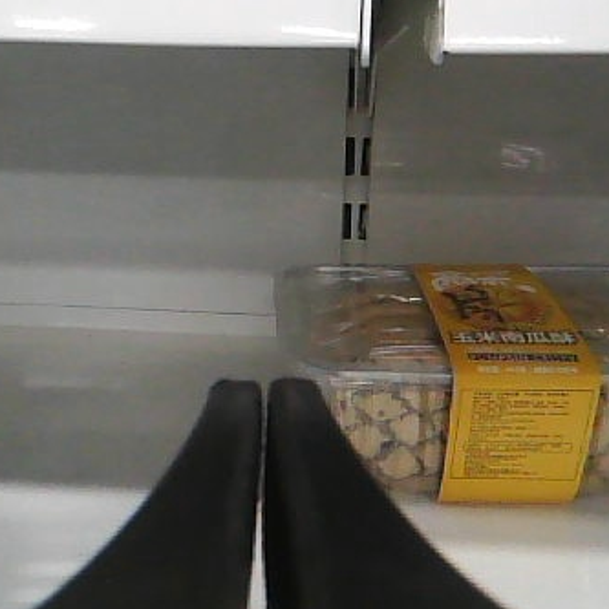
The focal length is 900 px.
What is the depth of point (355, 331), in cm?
50.0
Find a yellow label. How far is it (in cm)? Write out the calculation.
Location: (525, 366)
Endpoints: (453, 387), (599, 372)
Span in pixels = √((599 - 453)² + (387 - 372)²) = 147 px
Physical span ≈ 7.1 cm
Depth = focal length × physical span / span in pixels = 900 × 7.1 / 147 = 43.5 cm
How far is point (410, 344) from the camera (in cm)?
47.7
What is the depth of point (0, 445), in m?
0.55
